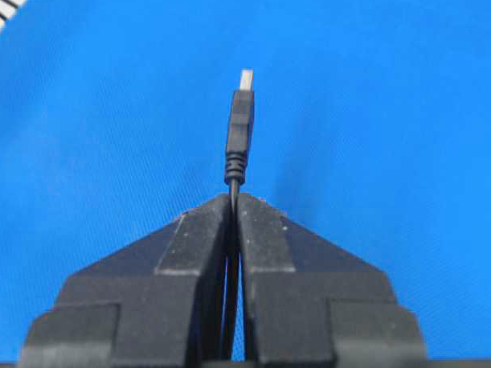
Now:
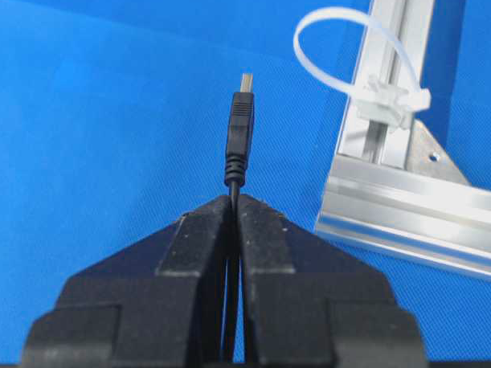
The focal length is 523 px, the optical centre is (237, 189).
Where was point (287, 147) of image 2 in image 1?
out of view
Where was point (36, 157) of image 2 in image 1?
out of view
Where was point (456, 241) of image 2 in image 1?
out of view
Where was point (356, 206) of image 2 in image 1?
out of view
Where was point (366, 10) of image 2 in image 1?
out of view
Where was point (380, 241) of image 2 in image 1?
out of view
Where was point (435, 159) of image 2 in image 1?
out of view
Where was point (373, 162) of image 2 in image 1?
out of view
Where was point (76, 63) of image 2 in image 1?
out of view
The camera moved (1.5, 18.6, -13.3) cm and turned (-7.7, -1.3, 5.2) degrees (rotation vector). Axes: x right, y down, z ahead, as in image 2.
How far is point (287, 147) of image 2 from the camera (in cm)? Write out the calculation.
In image 1: out of view, so can't triangulate
Estimated depth: about 26.1 cm
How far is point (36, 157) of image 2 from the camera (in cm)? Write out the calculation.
In image 1: out of view, so can't triangulate
Estimated depth: about 26.1 cm
